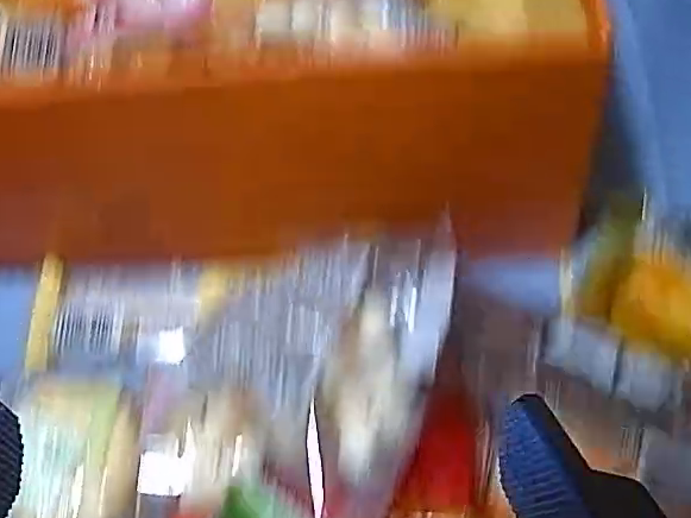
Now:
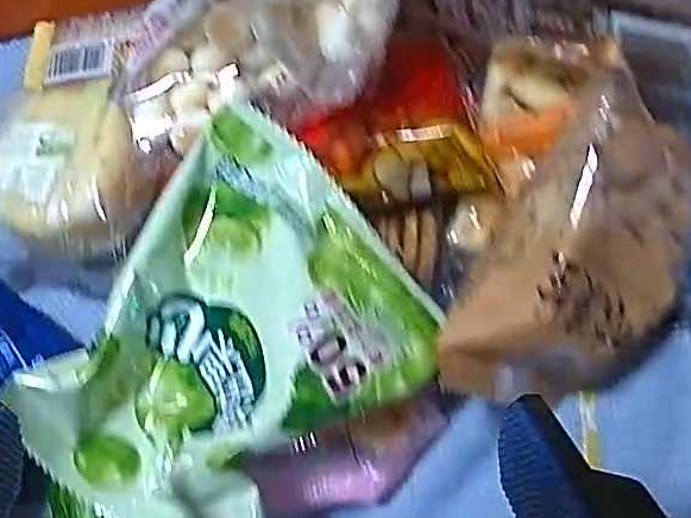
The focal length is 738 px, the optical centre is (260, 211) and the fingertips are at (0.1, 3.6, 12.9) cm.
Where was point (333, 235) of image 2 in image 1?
out of view
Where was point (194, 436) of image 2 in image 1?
out of view
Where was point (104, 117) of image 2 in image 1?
[113, 428]
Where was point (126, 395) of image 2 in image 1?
out of view
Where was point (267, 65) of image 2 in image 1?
[283, 425]
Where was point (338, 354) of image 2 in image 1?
out of view
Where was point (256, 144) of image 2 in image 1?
out of view
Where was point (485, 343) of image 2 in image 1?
out of view
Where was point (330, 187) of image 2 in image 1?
out of view
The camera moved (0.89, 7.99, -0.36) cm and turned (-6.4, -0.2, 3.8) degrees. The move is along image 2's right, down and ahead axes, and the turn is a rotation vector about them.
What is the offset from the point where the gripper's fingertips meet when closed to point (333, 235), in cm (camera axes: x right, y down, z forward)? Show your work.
Match in image 1: out of view, so can't triangulate
Estimated depth ≈ 18.9 cm
Right of the camera = (x − centre x) × depth / focal length = (333 − 260) × 18.9 / 738 = 1.9 cm
Down from the camera = (y − centre y) × depth / focal length = (235 − 211) × 18.9 / 738 = 0.6 cm
Offset = (right, down, depth) − fingertips = (1.9, 0.6, 18.9) − (0.1, 3.6, 12.9) = (1.8, -3.0, 6.0) cm
Would the fingertips close on that exact spot? no
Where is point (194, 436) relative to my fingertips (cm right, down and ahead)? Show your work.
Match in image 1: out of view, so can't triangulate
Estimated depth ≈ 17.0 cm
Right of the camera ≈ -1.6 cm
Down from the camera ≈ 5.4 cm
Offset = (right, down, depth) − fingertips = (-1.6, 5.4, 17.0) − (0.1, 3.6, 12.9) = (-1.7, 1.8, 4.1) cm
Would the fingertips close on that exact spot? no
